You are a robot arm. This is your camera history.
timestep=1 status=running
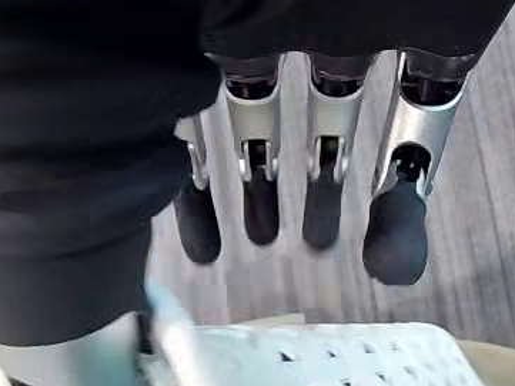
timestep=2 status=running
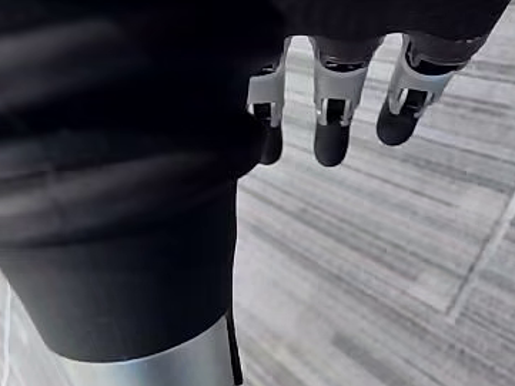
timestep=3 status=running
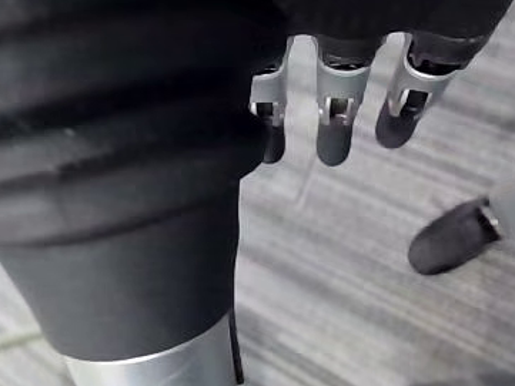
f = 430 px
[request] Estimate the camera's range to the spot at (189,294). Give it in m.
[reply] 0.065 m.
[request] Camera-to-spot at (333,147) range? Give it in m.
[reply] 0.194 m.
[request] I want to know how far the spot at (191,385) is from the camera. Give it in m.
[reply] 0.068 m.
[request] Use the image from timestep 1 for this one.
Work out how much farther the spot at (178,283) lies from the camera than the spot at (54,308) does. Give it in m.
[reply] 0.872 m.
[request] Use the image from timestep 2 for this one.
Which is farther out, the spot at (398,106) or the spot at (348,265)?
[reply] The spot at (348,265).
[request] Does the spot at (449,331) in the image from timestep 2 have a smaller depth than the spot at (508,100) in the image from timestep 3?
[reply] Yes.
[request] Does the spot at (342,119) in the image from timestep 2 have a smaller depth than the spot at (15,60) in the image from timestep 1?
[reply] No.
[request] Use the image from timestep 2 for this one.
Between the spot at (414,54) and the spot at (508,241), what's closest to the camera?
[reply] The spot at (414,54).
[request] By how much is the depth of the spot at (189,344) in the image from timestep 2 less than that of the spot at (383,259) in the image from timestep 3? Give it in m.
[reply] 0.540 m.
